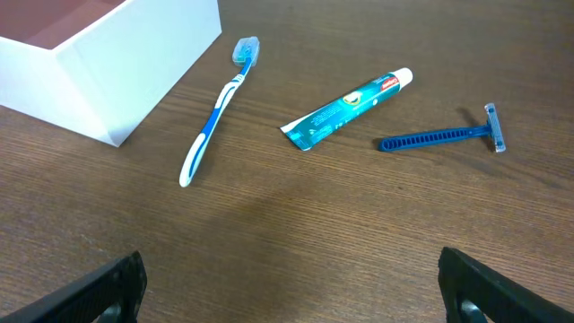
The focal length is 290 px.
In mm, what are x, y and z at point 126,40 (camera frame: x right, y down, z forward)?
(-118, -90, 216)

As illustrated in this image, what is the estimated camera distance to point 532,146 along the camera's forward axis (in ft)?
0.864

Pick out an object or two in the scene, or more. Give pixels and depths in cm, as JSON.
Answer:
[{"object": "container", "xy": [116, 72], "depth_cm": 21.7}, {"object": "toothbrush", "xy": [215, 112], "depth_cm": 26.0}]

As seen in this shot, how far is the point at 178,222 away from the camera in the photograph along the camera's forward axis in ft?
0.692

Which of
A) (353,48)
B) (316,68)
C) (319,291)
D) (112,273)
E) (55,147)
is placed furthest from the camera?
(353,48)

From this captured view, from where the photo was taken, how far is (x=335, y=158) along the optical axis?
0.814ft

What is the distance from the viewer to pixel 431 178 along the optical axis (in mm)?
240

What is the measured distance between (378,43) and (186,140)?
252 millimetres

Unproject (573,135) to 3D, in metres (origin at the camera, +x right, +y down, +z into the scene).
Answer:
(0.272, -0.023, 0.272)

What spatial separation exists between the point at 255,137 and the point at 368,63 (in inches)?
6.46

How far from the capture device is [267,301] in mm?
182

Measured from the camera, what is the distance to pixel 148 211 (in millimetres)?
215

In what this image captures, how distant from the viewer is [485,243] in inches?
8.22

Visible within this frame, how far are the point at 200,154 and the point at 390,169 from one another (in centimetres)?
15.7

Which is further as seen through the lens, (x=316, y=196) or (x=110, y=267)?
(x=316, y=196)

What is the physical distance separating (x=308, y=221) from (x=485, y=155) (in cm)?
17.3

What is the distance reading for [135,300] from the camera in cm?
9.0

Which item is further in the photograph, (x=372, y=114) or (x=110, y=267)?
(x=372, y=114)
